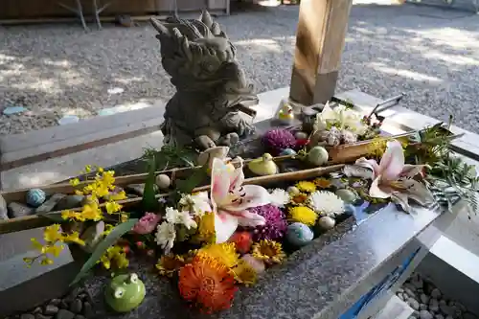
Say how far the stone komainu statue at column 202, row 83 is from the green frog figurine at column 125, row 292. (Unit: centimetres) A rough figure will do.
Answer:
65cm
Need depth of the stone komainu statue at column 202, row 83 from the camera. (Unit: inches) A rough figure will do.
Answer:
60in
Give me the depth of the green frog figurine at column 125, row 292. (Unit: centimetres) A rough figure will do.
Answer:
107cm
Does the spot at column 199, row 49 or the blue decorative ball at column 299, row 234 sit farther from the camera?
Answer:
the spot at column 199, row 49
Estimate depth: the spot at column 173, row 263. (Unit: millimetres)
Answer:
1168mm
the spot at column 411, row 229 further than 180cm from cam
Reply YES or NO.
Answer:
NO
